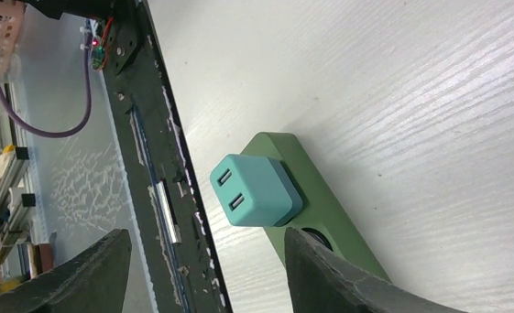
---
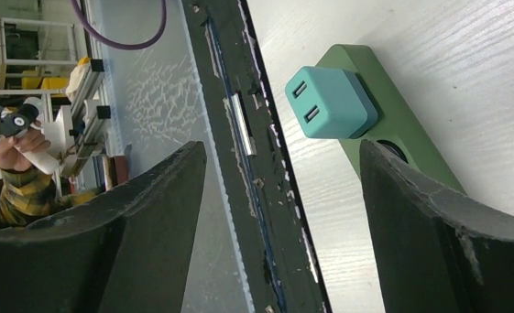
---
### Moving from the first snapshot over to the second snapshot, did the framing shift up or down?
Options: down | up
down

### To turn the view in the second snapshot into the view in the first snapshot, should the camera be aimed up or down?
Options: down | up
up

